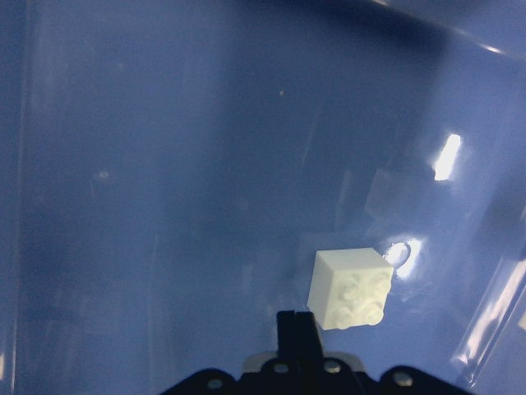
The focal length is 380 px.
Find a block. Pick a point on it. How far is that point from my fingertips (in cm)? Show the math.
Where the fingertips would meet: at (294, 335), depth ≈ 16.0 cm
Block: at (351, 279), depth ≈ 16.8 cm
Ahead = object depth - fingertip depth = 16.8 - 16.0 = 0.8 cm
Right of the fingertips ≈ 2.6 cm
Down from the fingertips ≈ -2.2 cm
Straight-line distance = sqrt(ahead^2 + right^2 + down^2) = sqrt(0.8^2 + 2.6^2 + (-2.2)^2) = 3.5 cm
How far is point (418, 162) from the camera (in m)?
0.18
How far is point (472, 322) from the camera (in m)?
0.24
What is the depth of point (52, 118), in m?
0.12
